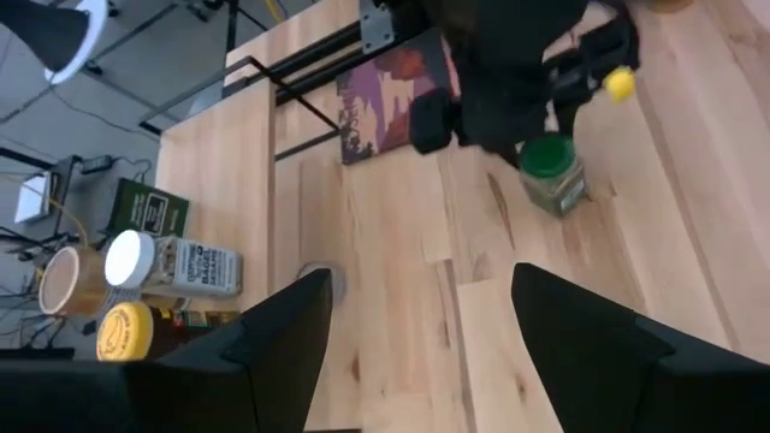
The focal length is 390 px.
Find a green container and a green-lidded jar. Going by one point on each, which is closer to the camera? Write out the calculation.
Green container: pixel (150, 211), depth: about 41.6 cm
Green-lidded jar: pixel (551, 166), depth: about 33.4 cm
Compare the depths: 33.4 < 41.6
Closer to the camera: green-lidded jar
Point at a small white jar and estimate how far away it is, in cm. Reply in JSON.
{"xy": [170, 266], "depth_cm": 31.7}
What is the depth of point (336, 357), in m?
0.477
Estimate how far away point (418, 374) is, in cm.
42.5
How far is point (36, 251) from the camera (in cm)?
243.1
